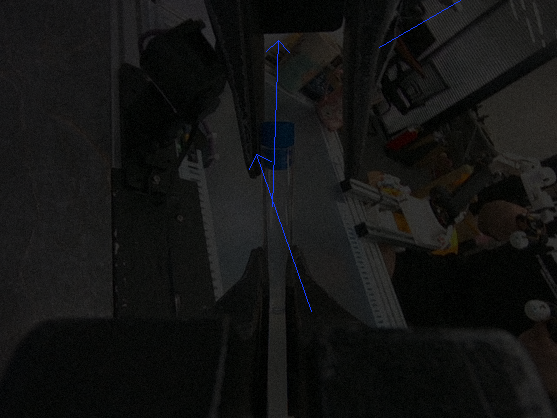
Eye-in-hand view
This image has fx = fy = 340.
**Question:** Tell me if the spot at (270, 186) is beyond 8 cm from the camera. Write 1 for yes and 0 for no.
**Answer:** 1

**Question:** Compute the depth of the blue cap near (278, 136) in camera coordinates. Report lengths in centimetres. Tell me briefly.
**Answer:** 12.5 cm or so.

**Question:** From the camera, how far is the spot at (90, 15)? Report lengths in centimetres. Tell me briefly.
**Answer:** About 46.9 cm from the camera.

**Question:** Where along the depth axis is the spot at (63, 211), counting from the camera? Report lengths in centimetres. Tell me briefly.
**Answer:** About 32.7 cm from the camera.

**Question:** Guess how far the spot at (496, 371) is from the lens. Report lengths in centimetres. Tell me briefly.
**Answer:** About 3.1 cm from the camera.

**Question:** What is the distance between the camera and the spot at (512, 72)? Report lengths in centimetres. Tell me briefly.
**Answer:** The camera is 352.8 cm from the spot at (512, 72).

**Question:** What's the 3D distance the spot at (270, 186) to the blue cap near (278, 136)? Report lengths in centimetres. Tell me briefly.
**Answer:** Close to 1.9 cm.

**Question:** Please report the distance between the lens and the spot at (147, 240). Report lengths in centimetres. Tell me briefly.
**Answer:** About 37.6 cm from the camera.

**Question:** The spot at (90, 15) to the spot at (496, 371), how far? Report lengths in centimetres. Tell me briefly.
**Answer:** approx 59.8 cm

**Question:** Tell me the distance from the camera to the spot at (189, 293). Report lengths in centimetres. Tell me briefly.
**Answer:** 38.2 cm, roughly.

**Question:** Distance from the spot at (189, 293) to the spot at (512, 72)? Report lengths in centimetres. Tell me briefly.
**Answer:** 430.0 cm

